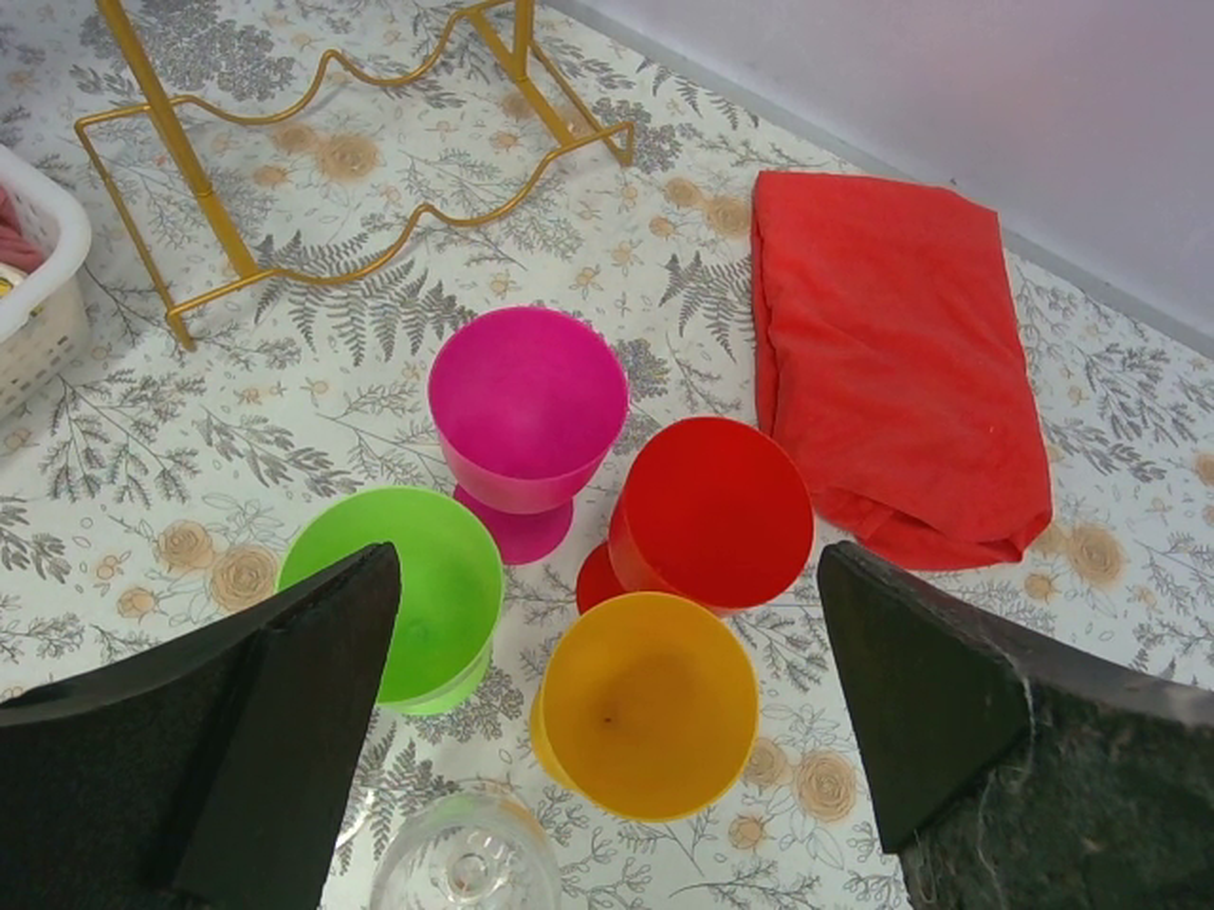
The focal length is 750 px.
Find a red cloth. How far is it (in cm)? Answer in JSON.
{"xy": [892, 383], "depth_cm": 50.1}
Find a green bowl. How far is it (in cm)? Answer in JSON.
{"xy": [441, 653], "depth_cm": 30.5}
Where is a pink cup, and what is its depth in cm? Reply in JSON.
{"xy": [528, 389], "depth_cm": 37.4}
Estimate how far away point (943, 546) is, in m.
0.489
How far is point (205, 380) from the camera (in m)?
0.464
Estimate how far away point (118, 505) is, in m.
0.429
